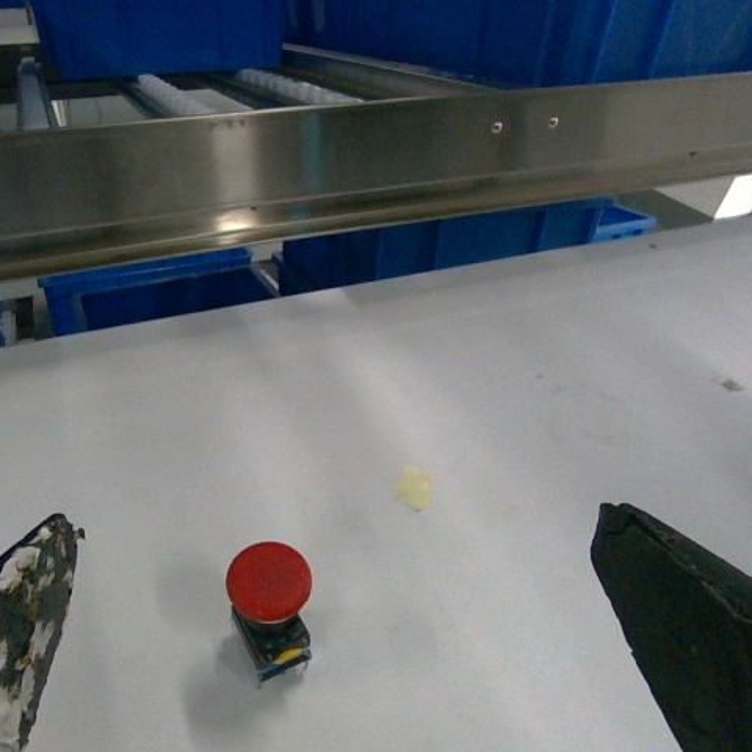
Ranking the red button at x=267, y=575 and the big blue plastic bin at x=90, y=38 by distance from the camera, which comes out farther?
the big blue plastic bin
Does the red button at x=267, y=575 fit in 0.053 m of space side to side? Yes or no?
yes
